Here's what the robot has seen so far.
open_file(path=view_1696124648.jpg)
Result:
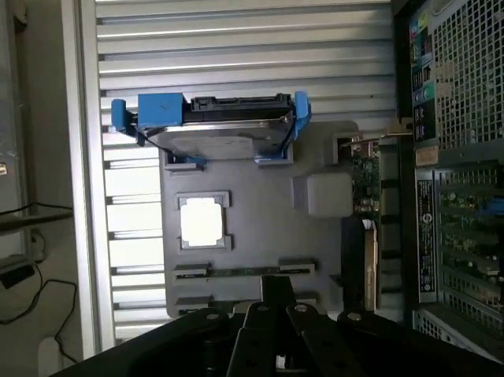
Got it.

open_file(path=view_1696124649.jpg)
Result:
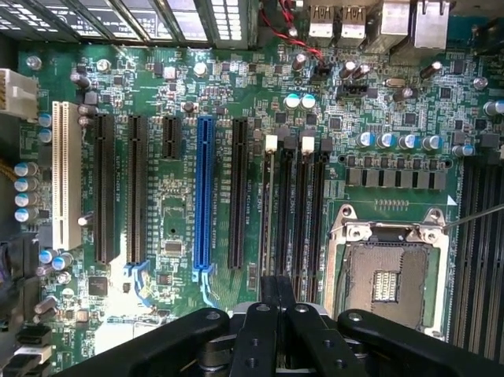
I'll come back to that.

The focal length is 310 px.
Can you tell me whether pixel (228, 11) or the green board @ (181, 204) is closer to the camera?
pixel (228, 11)
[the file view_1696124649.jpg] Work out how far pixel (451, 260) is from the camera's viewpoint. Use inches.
around 7.7 inches
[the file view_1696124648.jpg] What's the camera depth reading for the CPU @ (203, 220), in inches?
around 12.7 inches
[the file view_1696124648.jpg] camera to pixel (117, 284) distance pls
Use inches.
around 13.6 inches
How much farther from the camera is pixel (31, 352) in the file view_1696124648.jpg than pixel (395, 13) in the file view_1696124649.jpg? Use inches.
40.9 inches
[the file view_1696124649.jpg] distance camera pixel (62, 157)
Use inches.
around 6.9 inches
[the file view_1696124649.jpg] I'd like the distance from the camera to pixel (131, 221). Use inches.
around 7.2 inches
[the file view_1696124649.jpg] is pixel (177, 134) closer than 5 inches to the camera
no
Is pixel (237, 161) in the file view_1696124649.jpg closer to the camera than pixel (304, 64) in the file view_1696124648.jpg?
yes
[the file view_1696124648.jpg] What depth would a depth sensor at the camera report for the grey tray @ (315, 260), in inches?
around 13.2 inches
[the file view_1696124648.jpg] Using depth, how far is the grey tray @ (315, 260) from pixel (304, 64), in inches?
around 8.5 inches
